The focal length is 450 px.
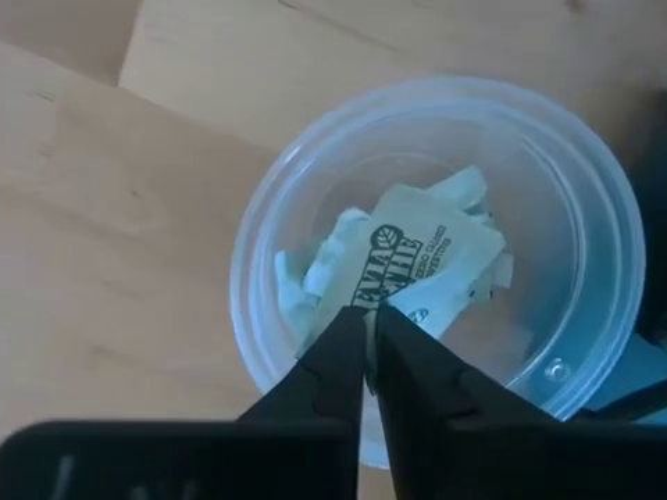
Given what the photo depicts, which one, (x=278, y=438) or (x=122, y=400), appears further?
(x=122, y=400)

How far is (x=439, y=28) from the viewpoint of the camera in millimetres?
153

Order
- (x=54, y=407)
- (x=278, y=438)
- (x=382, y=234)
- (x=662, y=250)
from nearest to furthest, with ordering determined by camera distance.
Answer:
(x=278, y=438) < (x=382, y=234) < (x=662, y=250) < (x=54, y=407)

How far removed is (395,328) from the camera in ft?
0.285

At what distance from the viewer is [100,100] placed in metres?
0.150

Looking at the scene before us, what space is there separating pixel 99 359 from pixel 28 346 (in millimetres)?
27

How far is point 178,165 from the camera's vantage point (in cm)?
15.8

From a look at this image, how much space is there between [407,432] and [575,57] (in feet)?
0.492

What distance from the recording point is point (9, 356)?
0.170m

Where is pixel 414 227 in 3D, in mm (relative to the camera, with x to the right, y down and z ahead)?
(21, -6, 119)

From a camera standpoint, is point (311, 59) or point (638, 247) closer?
point (638, 247)

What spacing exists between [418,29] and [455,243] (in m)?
0.080

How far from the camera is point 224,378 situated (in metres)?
0.181

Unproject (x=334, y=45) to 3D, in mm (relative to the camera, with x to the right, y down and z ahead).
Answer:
(0, -69, 152)

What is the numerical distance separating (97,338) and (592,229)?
0.176 metres

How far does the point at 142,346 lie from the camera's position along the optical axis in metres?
0.174

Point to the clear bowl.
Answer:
[435, 264]

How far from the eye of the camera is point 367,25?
0.496ft
